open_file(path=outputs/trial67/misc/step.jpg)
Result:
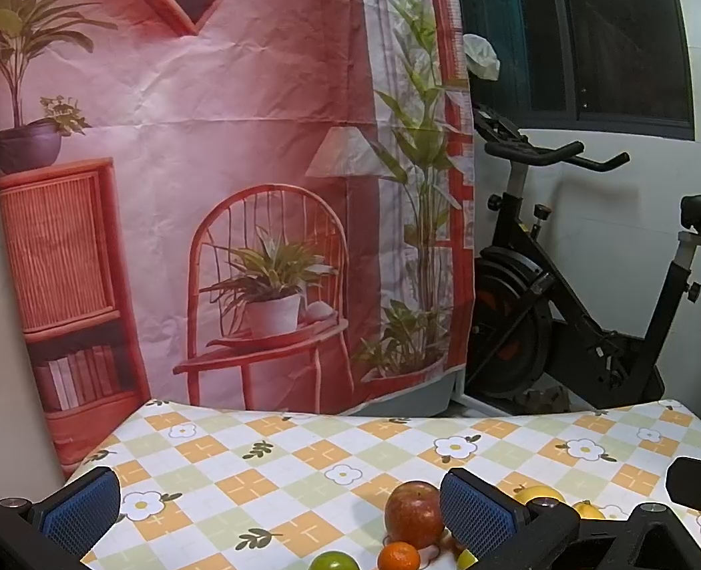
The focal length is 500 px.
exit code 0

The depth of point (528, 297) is 1439 mm.
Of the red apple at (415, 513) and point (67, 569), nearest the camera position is point (67, 569).
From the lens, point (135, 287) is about 862 mm away.
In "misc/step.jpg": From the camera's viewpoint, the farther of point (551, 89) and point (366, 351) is point (551, 89).
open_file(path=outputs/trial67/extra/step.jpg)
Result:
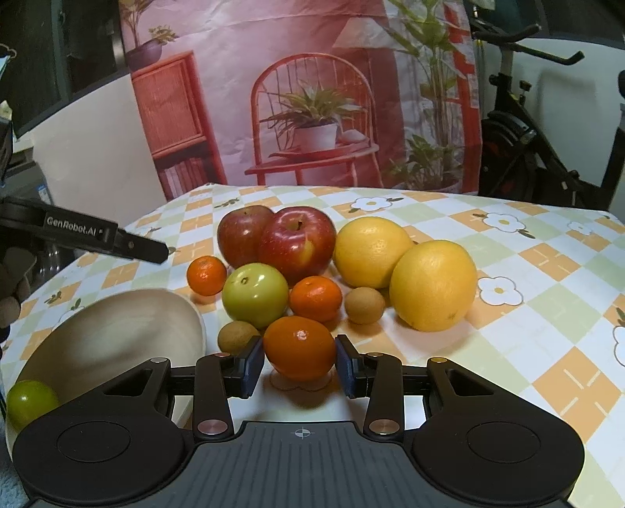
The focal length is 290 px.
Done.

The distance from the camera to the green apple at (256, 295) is 187 mm.
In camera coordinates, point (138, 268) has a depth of 339 mm.
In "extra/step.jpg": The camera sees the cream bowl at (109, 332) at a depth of 215 mm.
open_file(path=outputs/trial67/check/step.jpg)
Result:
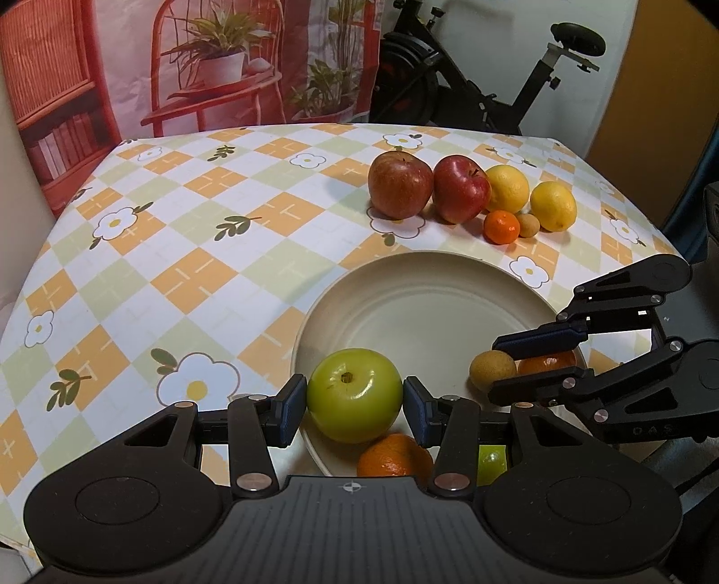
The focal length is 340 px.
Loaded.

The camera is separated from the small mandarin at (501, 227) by 284 mm.
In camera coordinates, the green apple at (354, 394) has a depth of 139 mm.
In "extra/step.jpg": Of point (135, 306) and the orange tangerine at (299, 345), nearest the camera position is the orange tangerine at (299, 345).
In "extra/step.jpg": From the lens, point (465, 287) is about 150 mm away.
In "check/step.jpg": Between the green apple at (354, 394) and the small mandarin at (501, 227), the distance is 228 mm.
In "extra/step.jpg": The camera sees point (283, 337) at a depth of 129 mm.
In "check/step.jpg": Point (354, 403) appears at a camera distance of 137 mm.
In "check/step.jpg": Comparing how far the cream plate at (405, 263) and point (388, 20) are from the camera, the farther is point (388, 20).
